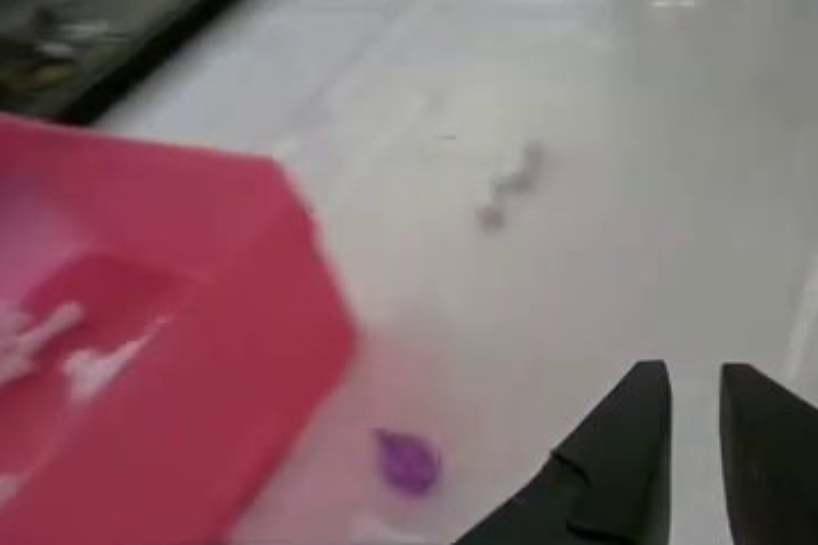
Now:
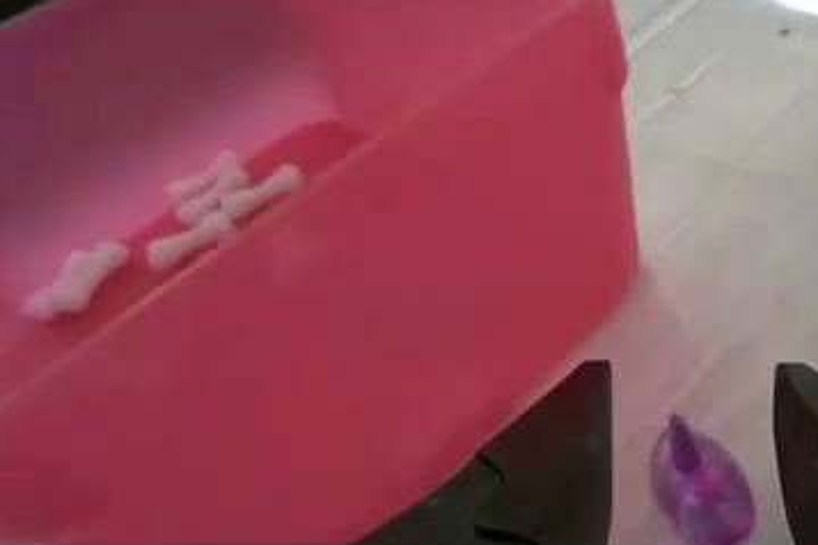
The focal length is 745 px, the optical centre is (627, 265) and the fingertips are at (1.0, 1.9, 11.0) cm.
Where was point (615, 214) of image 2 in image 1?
[331, 309]
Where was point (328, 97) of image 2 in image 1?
[87, 237]
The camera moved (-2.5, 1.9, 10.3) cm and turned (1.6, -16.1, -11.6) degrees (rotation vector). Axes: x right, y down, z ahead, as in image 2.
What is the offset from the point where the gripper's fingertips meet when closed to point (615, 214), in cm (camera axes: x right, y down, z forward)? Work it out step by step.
Match in image 1: (331, 309)
Lens distortion: small
Without the rotation = (331, 309) rotated by (-1.6, 16.1, 11.6) degrees = (548, 290)
Parallax in y = 290 - 214 = 76 px
Pixels from centre = 290 - 265 = 25 px
Depth = (focal length · move down - pixels from centre · move ahead) / parallax = (745 · 1.9 - 25 · 10.3) / 76 = (1415.5 - 257.5) / 76 = 1158 / 76 = 15.2 cm
Right of the camera = (x - centre x) · depth / focal length = (615 - 627) · 15.2 / 745 = -0.2 cm
Down from the camera = (y - centre y) · depth / focal length = (214 - 265) · 15.2 / 745 = -1.0 cm
From the fingertips = (right, down, depth) - fingertips = (-0.2, -1.0, 15.2) - (1.0, 1.9, 11.0) = (-1.2, -2.9, 4.2) cm
Is that point where the fingertips would close? no
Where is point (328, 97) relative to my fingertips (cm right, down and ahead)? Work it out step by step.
Match in image 1: (87, 237)
Lens distortion: small
Without the rotation = (87, 237) rotated by (-1.6, 16.1, 11.6) degrees = (370, 187)
Parallax in y = 187 - 97 = 90 px
Pixels from centre = 187 - 265 = -78 px
Depth = (focal length · move down - pixels from centre · move ahead) / parallax = (745 · 1.9 - (-78) · 10.3) / 90 = (1415.5 - (-803.4)) / 90 = 2218.9 / 90 = 24.7 cm
Right of the camera = (x - centre x) · depth / focal length = (328 - 627) · 24.7 / 745 = -9.9 cm
Down from the camera = (y - centre y) · depth / focal length = (97 - 265) · 24.7 / 745 = -5.6 cm
From the fingertips = (right, down, depth) - fingertips = (-9.9, -5.6, 24.7) - (1.0, 1.9, 11.0) = (-10.9, -7.5, 13.7) cm
Is that point where the fingertips would close? no
